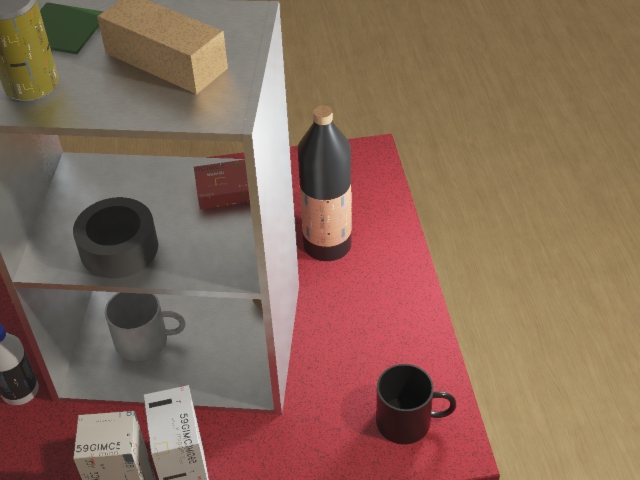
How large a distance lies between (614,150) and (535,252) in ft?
1.653

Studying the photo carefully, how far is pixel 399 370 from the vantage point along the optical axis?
150.4 cm

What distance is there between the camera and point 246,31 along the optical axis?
4.124 feet

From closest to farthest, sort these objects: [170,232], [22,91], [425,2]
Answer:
[22,91], [170,232], [425,2]

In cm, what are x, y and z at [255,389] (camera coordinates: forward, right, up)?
(157.0, -10.3, -23.8)

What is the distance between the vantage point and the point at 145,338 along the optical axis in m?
1.578

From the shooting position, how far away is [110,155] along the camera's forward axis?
1531mm

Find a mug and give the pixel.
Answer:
(407, 394)

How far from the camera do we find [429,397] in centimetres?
145.4

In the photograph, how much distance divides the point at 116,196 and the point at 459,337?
1283 millimetres

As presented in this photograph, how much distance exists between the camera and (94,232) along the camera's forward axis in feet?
4.578

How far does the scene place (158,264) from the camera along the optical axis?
137.4 centimetres

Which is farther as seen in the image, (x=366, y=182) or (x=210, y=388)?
(x=366, y=182)

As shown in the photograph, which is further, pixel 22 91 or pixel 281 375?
pixel 281 375

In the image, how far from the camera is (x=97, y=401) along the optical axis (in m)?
1.569

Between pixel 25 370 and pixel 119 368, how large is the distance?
0.149 m

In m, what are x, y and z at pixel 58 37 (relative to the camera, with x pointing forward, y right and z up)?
(1.252, -0.332, 0.257)

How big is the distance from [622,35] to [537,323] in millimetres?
1318
